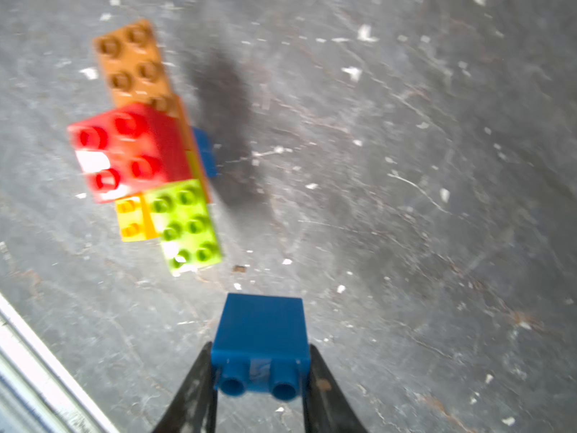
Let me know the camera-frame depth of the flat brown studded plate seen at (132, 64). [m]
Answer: 0.120
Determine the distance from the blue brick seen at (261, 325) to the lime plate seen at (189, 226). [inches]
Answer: 2.9
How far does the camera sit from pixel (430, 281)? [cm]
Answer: 21.4
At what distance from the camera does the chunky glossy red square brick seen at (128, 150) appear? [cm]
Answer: 9.1
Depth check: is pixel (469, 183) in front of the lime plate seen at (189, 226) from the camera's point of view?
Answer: no
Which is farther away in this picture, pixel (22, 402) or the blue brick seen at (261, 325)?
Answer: pixel (22, 402)
